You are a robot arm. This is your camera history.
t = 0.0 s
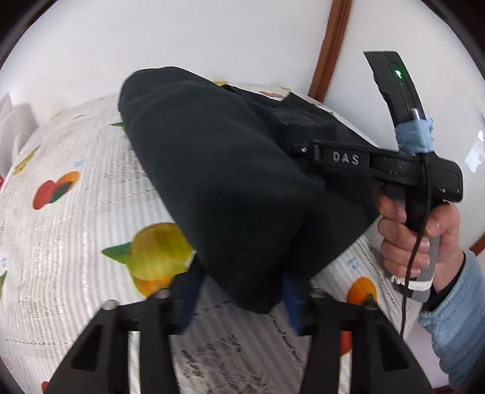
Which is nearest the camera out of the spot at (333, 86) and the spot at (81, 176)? The spot at (81, 176), I think.
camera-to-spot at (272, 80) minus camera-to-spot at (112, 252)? by 41.3 centimetres
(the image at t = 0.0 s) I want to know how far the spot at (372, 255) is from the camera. 14.7 centimetres or so.
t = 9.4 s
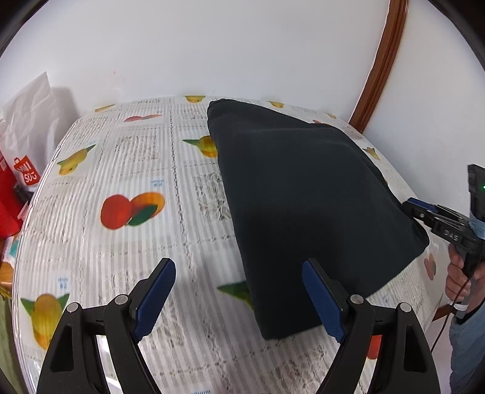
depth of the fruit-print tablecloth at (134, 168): The camera is 23.7 centimetres from the fruit-print tablecloth at (134, 168).
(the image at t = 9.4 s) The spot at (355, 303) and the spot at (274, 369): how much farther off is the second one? Around 4.7 centimetres, I think.
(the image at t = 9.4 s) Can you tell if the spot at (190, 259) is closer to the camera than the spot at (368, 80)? Yes
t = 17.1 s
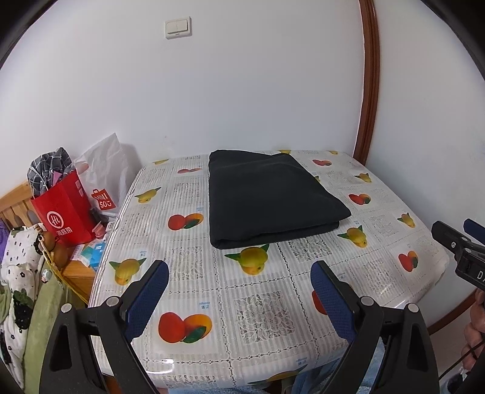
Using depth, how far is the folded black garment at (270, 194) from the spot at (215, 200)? They're about 11.3 centimetres apart.
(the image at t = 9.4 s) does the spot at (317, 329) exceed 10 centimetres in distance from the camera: Yes
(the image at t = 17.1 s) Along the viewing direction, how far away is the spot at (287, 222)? The camera is 33.4 centimetres from the spot at (287, 222).
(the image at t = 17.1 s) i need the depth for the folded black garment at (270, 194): The folded black garment at (270, 194) sits about 37.5 centimetres away.
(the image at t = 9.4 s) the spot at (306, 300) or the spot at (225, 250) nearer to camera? That's the spot at (306, 300).
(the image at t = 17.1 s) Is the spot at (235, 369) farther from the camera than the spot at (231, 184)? No
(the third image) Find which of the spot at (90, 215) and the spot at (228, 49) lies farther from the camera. The more distant is the spot at (90, 215).
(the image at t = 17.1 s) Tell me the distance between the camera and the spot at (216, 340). The spot at (216, 340) sits about 21.4 centimetres away.
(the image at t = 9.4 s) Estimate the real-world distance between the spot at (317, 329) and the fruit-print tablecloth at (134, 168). Around 29.9 centimetres.
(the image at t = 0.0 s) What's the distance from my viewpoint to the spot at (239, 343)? 9.0 centimetres, roughly.
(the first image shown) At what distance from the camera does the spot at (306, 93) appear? It's 62.2 centimetres away.
